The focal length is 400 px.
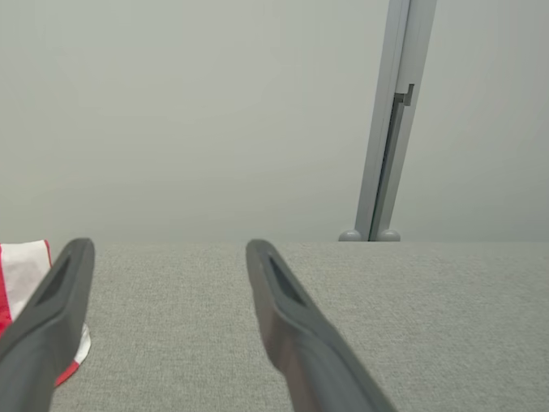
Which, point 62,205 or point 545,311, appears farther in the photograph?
point 62,205

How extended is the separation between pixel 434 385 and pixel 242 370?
0.413ft

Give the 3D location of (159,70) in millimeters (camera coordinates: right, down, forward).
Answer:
(-189, -225, 645)

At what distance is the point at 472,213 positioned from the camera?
819mm

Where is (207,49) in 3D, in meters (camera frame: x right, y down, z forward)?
(-0.108, -0.251, 0.643)

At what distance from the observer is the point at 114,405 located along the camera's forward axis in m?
0.24

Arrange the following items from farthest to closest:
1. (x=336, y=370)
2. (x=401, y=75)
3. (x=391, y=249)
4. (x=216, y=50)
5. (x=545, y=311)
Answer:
(x=401, y=75), (x=216, y=50), (x=391, y=249), (x=545, y=311), (x=336, y=370)

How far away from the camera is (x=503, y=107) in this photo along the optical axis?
0.74 meters

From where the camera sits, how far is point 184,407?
0.24 m

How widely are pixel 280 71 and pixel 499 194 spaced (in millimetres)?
454

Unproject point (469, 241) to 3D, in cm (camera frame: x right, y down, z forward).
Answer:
(35.9, 6.9, 83.9)

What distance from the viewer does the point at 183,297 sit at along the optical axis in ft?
1.16

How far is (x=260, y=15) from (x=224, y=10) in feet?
0.19

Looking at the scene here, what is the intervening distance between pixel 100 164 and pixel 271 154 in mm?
313

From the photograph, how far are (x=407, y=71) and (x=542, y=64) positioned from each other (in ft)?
0.68

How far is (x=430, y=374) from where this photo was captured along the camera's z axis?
293 mm

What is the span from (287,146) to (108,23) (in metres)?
0.36

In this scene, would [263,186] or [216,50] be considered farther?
[263,186]

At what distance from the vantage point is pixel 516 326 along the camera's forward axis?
0.35 metres

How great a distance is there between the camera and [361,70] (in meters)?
0.69

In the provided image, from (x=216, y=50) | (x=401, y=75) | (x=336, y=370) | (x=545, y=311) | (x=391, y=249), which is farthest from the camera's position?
(x=401, y=75)

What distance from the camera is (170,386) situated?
25.6 centimetres

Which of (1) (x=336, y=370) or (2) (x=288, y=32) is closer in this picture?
(1) (x=336, y=370)
